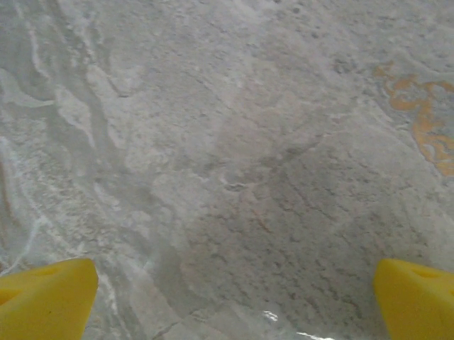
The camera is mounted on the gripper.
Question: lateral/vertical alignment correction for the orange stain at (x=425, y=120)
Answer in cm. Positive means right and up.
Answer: (+6.5, +4.6)

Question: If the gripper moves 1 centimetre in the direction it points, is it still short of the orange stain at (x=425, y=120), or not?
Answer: yep

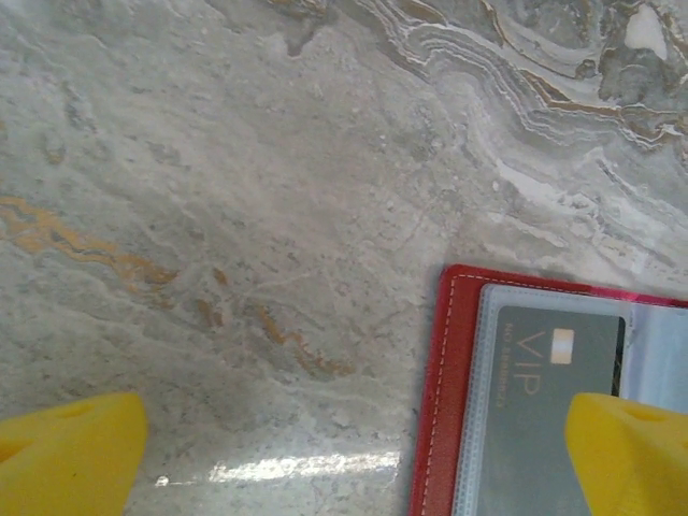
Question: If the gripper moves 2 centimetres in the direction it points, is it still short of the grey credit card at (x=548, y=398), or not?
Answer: yep

